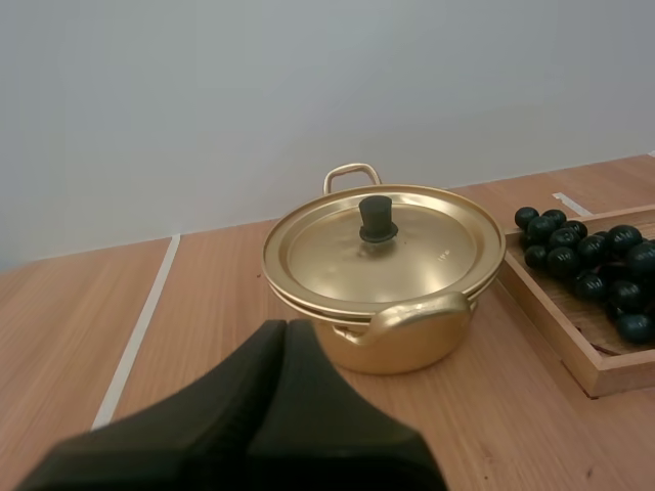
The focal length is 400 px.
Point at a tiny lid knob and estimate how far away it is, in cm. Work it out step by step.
Position in the image: (379, 229)
Edges: (378, 195), (378, 241)
Span in pixels = 241 - 195 = 46 px
Real span: about 3.2 cm
Distance from the camera = focal length * real span / span in pixels = 400 * 3.2 / 46 = 27.8 cm
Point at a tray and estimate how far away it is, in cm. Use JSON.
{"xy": [608, 365], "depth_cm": 23.1}
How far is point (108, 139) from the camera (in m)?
0.425
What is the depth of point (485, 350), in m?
0.282
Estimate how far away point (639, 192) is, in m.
0.436
